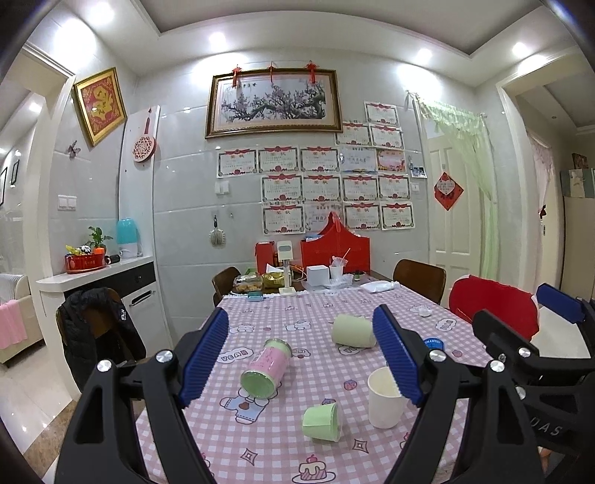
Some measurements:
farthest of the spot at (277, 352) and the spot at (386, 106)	spot at (386, 106)
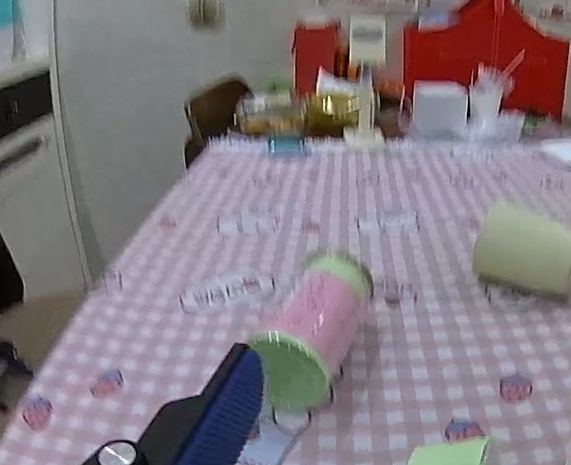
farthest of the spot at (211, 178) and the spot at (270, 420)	spot at (211, 178)
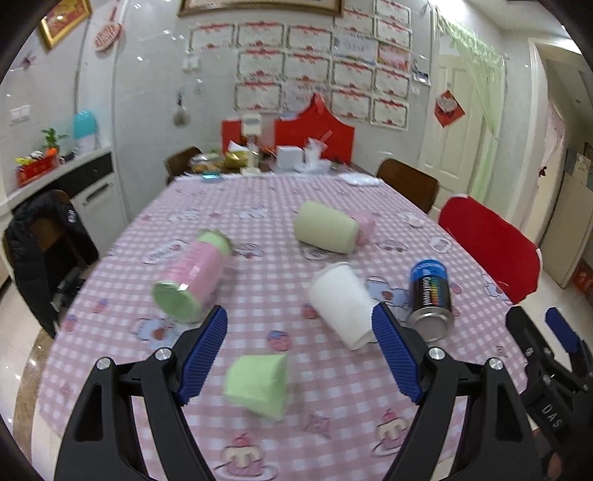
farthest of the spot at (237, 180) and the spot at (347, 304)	spot at (237, 180)
